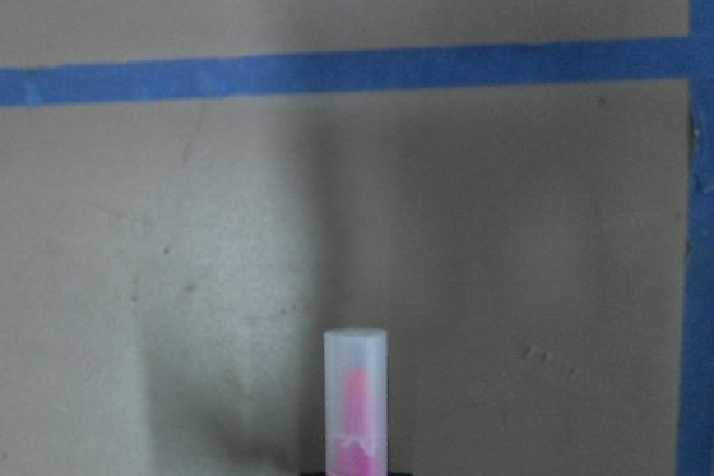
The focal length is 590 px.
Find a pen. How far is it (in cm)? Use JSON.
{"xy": [355, 354], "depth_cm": 13.9}
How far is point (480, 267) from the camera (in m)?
0.154
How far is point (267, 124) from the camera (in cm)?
15.1
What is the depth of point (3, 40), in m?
0.151
